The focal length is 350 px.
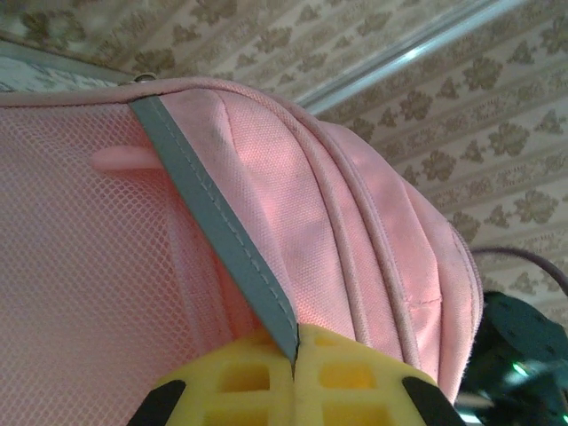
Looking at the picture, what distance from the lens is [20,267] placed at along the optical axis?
7.7cm

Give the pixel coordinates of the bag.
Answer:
(355,231)

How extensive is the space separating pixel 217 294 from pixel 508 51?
79.8 cm

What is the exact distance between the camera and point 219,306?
85 mm

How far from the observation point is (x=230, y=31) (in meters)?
0.515

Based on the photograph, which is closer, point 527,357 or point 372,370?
point 372,370

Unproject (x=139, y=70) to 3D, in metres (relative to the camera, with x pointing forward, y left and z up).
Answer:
(0.532, 0.228, 0.222)

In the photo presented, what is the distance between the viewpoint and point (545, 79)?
0.635 meters

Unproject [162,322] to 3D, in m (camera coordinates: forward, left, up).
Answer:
(0.083, 0.030, -0.026)

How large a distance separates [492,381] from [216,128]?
10.82 inches

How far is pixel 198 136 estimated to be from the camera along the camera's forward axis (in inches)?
3.34

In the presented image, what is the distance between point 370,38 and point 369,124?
194 millimetres

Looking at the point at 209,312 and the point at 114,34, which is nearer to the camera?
the point at 209,312

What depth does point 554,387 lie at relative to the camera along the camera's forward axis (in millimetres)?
248

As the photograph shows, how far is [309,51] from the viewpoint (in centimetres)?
64.9

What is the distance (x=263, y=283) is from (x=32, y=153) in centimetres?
6.0

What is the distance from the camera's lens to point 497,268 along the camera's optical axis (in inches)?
27.80

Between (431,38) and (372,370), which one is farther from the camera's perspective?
(431,38)
